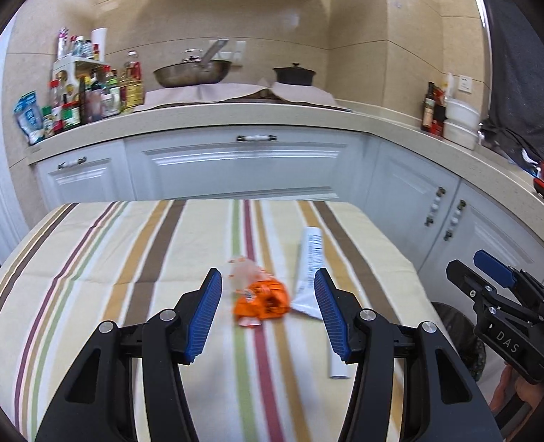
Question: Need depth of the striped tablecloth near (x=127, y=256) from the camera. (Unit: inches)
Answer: 10.6 in

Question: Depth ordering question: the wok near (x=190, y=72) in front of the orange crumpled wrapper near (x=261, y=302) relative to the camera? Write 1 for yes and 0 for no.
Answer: 0

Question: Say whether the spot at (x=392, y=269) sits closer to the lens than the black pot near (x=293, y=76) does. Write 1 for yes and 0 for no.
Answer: 1

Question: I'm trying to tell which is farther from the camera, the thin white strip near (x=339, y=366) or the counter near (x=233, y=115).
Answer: the counter

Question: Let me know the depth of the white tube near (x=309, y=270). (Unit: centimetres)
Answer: 24.8 cm

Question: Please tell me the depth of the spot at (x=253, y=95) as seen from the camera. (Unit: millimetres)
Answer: 579 mm

